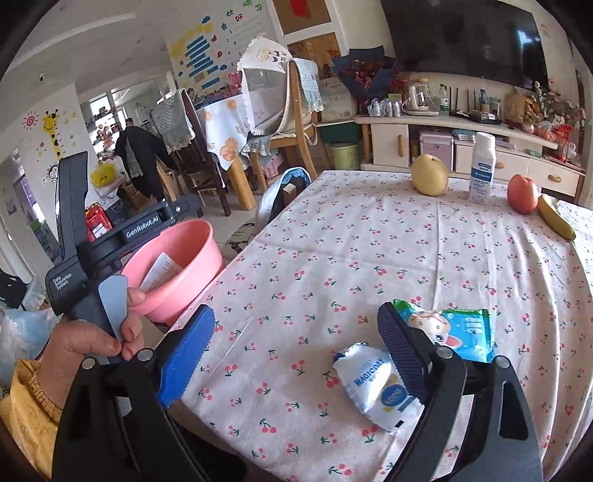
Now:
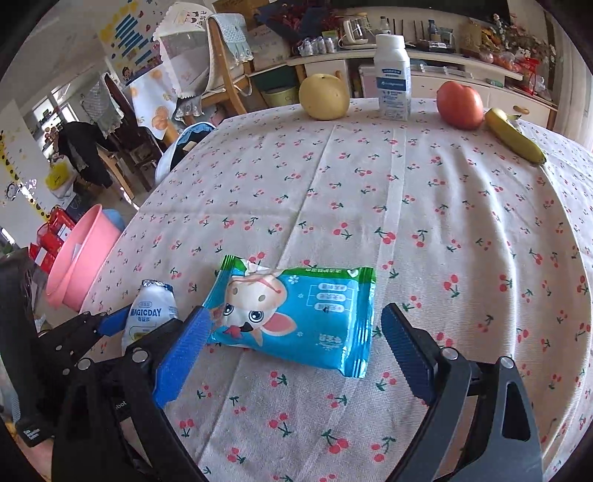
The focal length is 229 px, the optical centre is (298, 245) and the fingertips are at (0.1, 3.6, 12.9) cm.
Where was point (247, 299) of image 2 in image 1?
[430, 328]
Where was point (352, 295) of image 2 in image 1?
[483, 324]
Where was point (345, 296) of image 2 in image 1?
[481, 324]
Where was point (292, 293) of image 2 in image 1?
[453, 324]
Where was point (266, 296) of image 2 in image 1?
[440, 326]
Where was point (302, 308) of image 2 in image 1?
[461, 332]
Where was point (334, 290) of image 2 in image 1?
[474, 321]
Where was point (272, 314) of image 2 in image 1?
[447, 336]
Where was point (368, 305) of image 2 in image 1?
[490, 330]
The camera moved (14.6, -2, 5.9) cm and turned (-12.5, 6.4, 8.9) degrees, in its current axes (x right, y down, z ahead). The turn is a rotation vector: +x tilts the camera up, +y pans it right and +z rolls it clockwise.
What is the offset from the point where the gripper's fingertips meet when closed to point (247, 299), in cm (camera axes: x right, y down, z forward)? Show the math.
Match in image 1: (430, 328)
Lens distortion: too large to triangulate
Estimated depth ~ 14.2 cm
Right of the camera ~ -3.2 cm
Down from the camera ~ 3.5 cm
Offset = (right, down, depth) - fingertips = (-3.2, 3.5, 14.2) - (0.1, 3.6, 12.9) = (-3.3, -0.1, 1.3) cm
Would the fingertips close on that exact spot? maybe
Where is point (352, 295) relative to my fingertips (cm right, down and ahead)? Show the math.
Match in image 1: (483, 324)
Lens distortion: too large to triangulate
Estimated depth ~ 13.7 cm
Right of the camera ~ 3.4 cm
Down from the camera ~ 3.1 cm
Offset = (right, down, depth) - fingertips = (3.4, 3.1, 13.7) - (0.1, 3.6, 12.9) = (3.3, -0.5, 0.8) cm
Would the fingertips close on that exact spot? maybe
